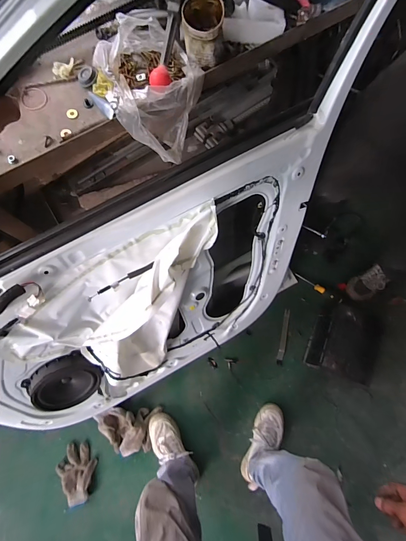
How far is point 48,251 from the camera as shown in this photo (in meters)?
0.529

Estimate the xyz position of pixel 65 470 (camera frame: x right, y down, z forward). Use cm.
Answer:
(-48.9, 71.5, 102.3)

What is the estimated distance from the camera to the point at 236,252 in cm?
89.4

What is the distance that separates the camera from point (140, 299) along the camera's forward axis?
25.34 inches

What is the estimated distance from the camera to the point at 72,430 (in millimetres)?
1050

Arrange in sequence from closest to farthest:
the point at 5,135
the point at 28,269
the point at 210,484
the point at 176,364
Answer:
1. the point at 5,135
2. the point at 28,269
3. the point at 176,364
4. the point at 210,484

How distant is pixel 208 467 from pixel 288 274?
2.648 ft

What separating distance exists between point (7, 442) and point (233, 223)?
1.066m

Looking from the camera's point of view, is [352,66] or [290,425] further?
[290,425]

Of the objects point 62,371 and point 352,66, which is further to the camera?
point 62,371

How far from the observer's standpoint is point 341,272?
49.31 inches

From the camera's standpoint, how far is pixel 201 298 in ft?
2.696

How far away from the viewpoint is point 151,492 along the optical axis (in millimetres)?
615

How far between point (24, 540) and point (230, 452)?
31.44 inches

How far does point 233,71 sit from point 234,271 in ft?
1.767

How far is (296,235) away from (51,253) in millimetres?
611

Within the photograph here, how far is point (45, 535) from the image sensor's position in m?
1.020

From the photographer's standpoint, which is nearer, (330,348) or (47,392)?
(47,392)

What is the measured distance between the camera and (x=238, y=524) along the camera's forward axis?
1.048 meters

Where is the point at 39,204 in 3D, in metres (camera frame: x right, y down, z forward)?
(-0.570, -0.232, 1.003)

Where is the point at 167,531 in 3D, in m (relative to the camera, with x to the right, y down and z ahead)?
(-0.069, 0.504, 0.554)

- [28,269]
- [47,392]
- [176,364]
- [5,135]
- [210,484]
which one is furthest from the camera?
[210,484]

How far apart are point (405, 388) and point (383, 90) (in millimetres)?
1107
